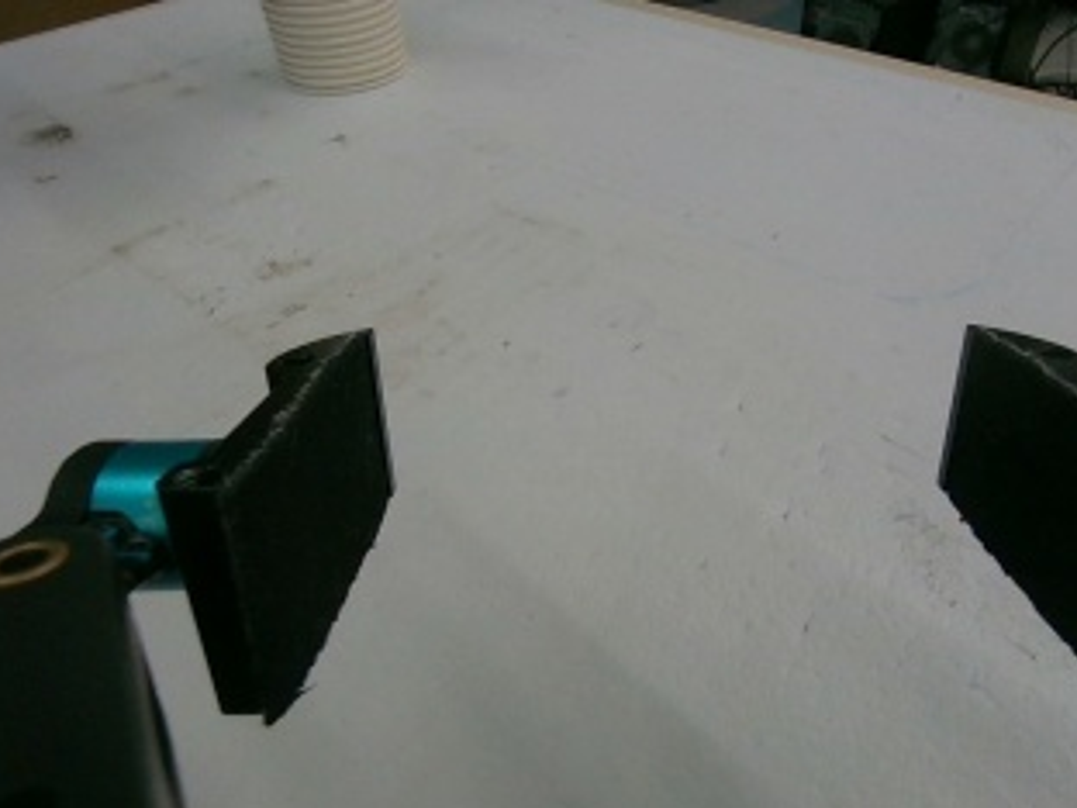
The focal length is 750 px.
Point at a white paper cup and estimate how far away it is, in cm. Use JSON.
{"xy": [336, 36], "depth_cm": 39.9}
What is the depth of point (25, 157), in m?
0.37
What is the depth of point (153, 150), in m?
0.37
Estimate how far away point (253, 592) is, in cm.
7.3
